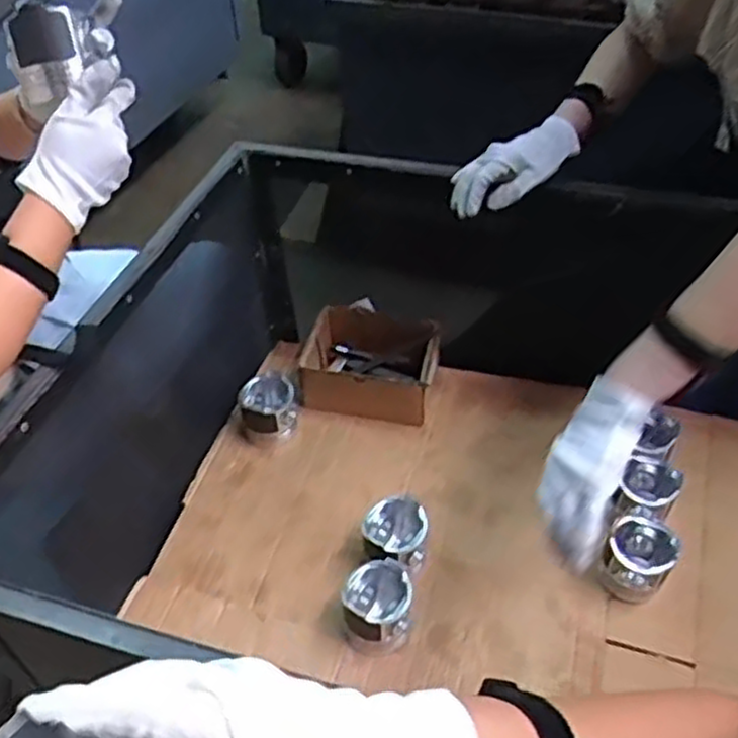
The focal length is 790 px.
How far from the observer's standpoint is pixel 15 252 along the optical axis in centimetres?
68.7

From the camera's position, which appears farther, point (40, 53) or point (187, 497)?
point (187, 497)

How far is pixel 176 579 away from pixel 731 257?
736 mm

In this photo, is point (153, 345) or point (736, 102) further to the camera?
point (153, 345)

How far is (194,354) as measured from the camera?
1.14m

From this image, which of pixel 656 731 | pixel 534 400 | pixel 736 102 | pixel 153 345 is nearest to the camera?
pixel 656 731

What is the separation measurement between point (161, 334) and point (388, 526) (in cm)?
39.9

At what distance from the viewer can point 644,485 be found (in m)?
1.02

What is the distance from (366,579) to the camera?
94.5cm

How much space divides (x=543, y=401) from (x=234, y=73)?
162.0 cm

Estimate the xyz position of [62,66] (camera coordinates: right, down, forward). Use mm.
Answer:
(-288, -284, 737)

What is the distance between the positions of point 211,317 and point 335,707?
33.82 inches

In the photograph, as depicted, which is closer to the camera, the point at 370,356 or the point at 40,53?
the point at 40,53

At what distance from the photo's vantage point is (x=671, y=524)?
993mm

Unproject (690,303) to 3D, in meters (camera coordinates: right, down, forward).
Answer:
(0.327, -0.066, 0.798)

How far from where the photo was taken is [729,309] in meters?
0.80

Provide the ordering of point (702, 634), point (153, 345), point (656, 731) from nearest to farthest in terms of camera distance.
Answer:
point (656, 731), point (702, 634), point (153, 345)

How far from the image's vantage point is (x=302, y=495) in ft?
3.54

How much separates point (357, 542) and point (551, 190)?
50.9cm

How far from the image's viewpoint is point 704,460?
3.427 feet

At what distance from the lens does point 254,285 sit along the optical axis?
1.19 metres

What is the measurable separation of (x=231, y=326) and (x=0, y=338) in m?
0.51

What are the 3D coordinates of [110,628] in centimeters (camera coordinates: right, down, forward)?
(-19.6, 19.6, 59.5)
